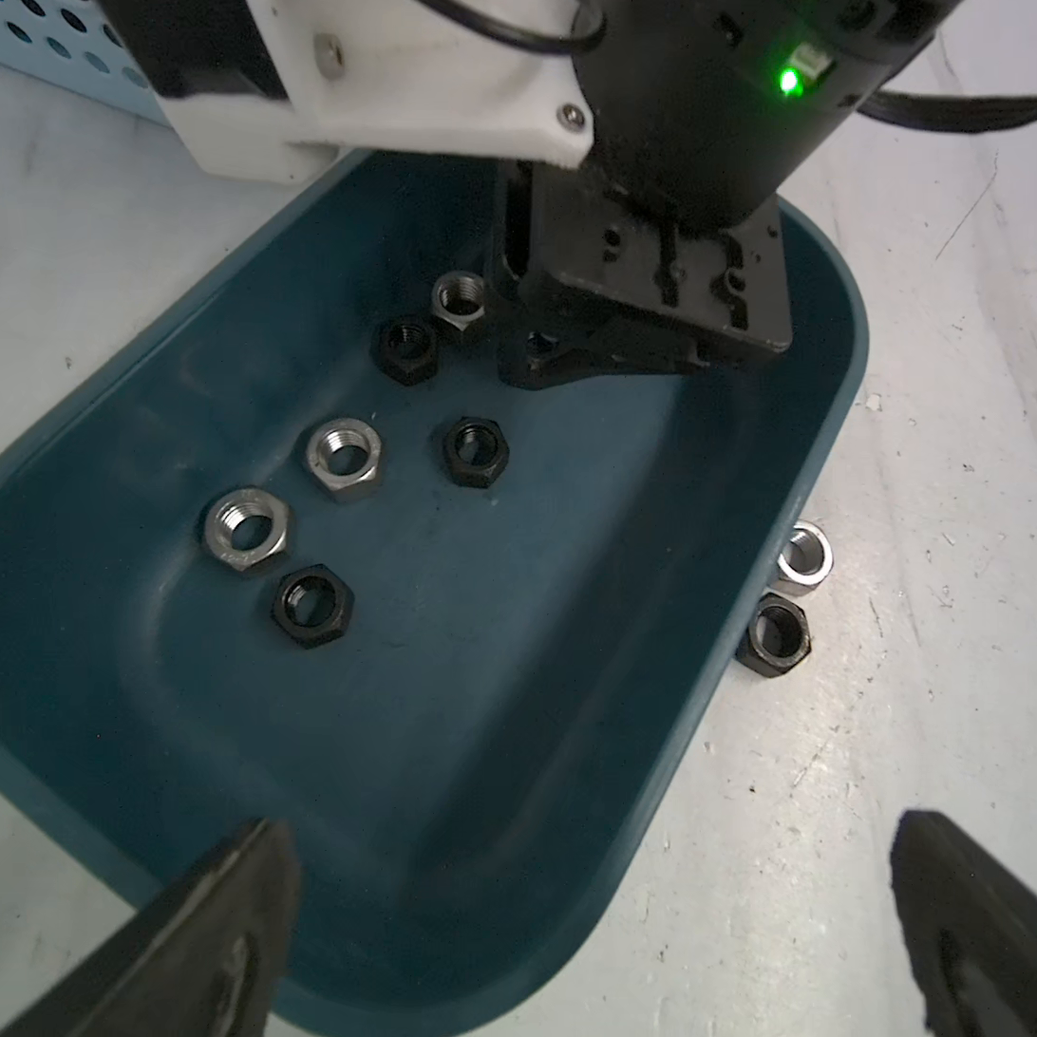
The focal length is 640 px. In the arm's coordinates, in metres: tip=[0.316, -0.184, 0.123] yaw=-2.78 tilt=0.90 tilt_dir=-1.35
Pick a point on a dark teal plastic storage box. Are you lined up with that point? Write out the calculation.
Dark teal plastic storage box: at (422, 743)
Spot straight below the gripper: (505, 808)
Offset right in the image ≈ -0.026 m
Offset up in the image ≈ 0.017 m
Image right, in the arm's axes = (cos(yaw), sin(yaw)) = (cos(-2.78), sin(-2.78)) = (-0.935, -0.354)
Image up, in the arm's axes = (-sin(yaw), cos(yaw)) = (0.354, -0.935)
Move = offset right × image right + offset up × image up = -0.026 × (-0.935, -0.354) + 0.017 × (0.354, -0.935) = (0.030, -0.007) m
Target = tip + move = (0.316, -0.184) + (0.030, -0.007) = (0.346, -0.191) m
Length of the move = √(0.030² + (-0.007)²) = 0.031 m
Lined up (within 0.02 m)? 0.031 ≥ 0.02, so no
